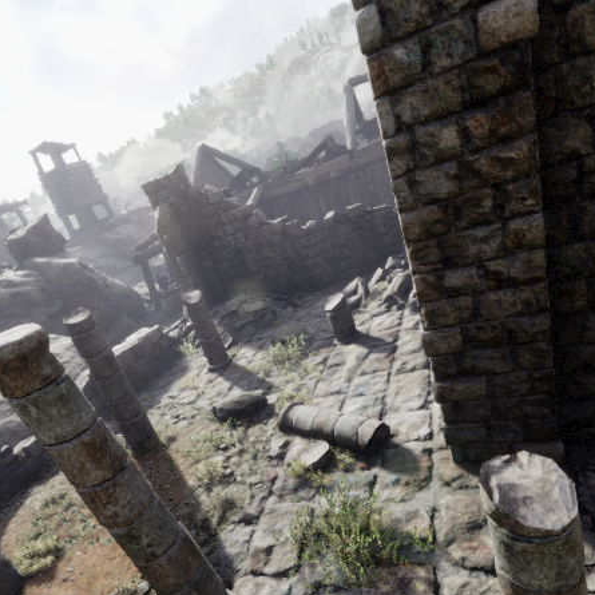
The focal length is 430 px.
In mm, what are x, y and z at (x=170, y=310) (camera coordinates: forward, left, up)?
(23483, 7009, -826)

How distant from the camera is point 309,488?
626cm

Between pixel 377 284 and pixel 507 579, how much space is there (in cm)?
1035

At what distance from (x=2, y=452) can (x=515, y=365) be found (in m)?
9.70

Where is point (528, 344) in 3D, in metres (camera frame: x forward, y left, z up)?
(4.80, -2.57, -0.54)

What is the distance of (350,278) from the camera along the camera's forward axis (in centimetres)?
1559

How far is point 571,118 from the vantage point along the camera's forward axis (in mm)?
4180

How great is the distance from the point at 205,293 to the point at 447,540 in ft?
43.6

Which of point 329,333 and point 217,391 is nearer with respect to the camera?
point 217,391

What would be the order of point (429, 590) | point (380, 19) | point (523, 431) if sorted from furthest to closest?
point (523, 431) > point (429, 590) > point (380, 19)

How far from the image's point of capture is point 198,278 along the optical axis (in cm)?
1633

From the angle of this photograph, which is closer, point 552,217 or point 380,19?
point 380,19

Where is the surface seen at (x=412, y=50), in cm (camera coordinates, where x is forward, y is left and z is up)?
(400, -100, 212)

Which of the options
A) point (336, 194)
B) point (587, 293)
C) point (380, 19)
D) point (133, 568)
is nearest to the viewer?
point (380, 19)

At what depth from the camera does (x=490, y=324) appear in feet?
15.8

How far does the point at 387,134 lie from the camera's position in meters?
4.33

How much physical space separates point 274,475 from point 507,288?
4569 millimetres

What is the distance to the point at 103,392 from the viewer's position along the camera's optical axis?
837cm

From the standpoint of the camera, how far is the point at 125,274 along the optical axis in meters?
35.8

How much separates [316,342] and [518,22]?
27.8 ft

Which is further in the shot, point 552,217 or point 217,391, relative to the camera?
point 217,391

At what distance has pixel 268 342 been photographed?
41.5 ft

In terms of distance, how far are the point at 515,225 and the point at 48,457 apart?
34.0ft
